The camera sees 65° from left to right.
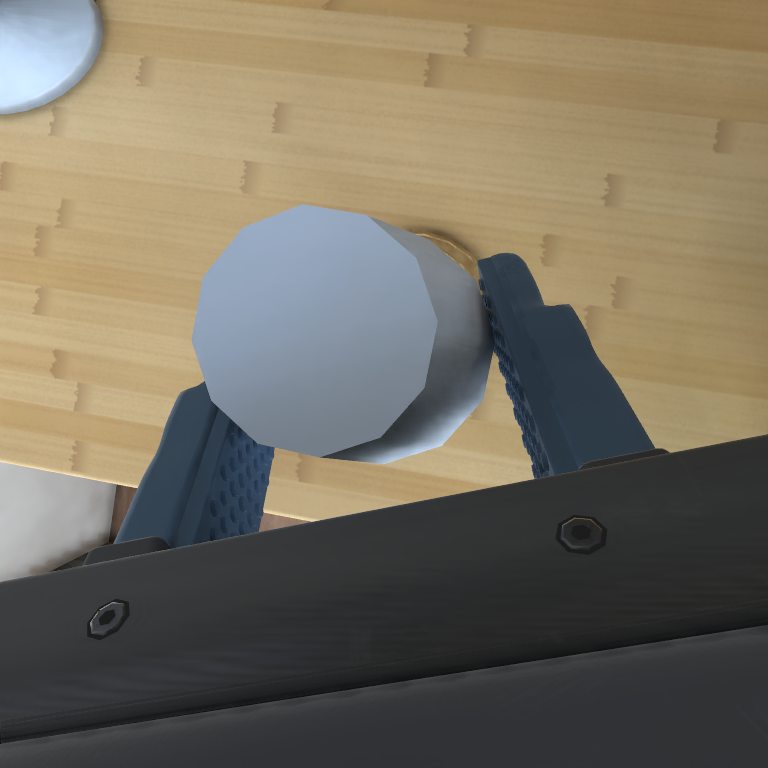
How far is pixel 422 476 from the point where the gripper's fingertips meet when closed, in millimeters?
186

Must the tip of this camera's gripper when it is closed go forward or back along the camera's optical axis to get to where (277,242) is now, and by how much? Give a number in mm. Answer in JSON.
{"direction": "back", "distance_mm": 71}

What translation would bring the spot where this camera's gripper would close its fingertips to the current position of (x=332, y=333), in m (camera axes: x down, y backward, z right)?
(0.009, 0.072, -0.005)

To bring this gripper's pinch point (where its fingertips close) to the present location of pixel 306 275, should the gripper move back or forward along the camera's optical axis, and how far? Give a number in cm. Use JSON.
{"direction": "back", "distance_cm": 7.1}

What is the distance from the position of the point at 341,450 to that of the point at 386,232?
0.030 metres

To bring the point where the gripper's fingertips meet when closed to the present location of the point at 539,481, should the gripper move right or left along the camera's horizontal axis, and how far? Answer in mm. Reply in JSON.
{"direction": "right", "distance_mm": 19}

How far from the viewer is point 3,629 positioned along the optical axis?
6.7 cm

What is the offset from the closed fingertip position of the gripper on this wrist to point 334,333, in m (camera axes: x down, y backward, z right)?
(0.009, 0.072, -0.005)

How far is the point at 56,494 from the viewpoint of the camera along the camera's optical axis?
1186 millimetres

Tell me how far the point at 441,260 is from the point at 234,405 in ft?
0.155

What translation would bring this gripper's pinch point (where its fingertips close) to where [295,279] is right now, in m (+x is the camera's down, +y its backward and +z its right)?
(0.002, 0.071, -0.010)

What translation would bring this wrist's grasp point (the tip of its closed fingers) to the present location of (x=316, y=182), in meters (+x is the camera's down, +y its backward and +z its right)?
(-0.093, -0.174, -0.035)

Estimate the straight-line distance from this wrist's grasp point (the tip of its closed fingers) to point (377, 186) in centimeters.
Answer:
19.3

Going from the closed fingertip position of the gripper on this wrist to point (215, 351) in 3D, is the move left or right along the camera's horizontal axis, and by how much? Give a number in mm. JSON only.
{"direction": "left", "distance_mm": 22}

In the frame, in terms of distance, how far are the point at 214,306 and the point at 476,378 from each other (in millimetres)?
56

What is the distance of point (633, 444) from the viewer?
0.083 m

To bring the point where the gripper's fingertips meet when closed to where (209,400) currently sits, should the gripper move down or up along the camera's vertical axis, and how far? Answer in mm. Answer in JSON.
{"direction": "down", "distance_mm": 20}

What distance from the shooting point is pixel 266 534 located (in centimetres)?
6.9

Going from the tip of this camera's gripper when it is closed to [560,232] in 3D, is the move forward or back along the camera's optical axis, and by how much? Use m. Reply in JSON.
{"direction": "forward", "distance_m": 0.161}

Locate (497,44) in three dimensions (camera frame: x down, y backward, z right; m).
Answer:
(-0.177, -0.313, 0.059)
